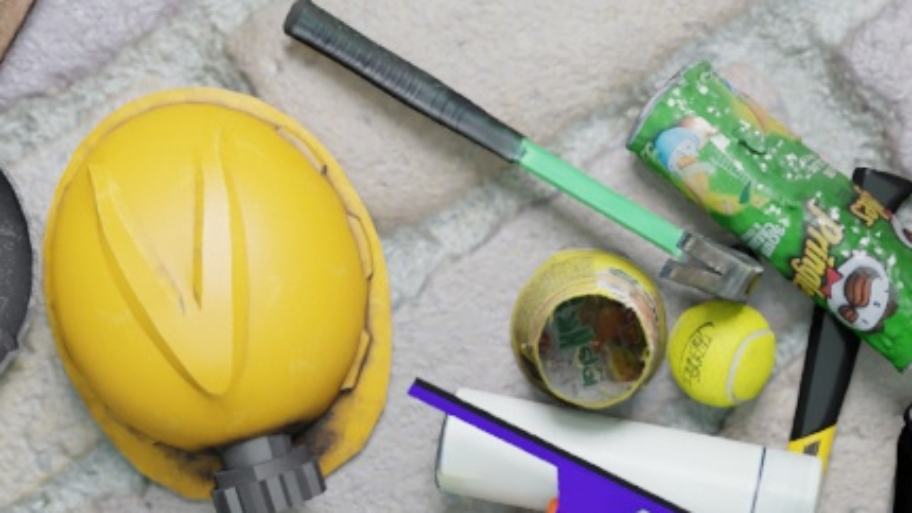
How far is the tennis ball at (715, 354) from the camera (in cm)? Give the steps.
Edges: (667, 353), (777, 353)
Actual size ≈ 6.7 cm
Apparent size = 777 − 667 = 110 px
Focal length ≈ 1950 px
Depth = focal length × actual size / apparent size = 1950 × 6.7 / 110 = 118.8 cm
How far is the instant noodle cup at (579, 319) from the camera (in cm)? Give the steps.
Edges: (588, 248), (588, 410)
Actual size ≈ 9.7 cm
Apparent size = 410 − 248 = 162 px
Depth = focal length × actual size / apparent size = 1950 × 9.7 / 162 = 116.8 cm
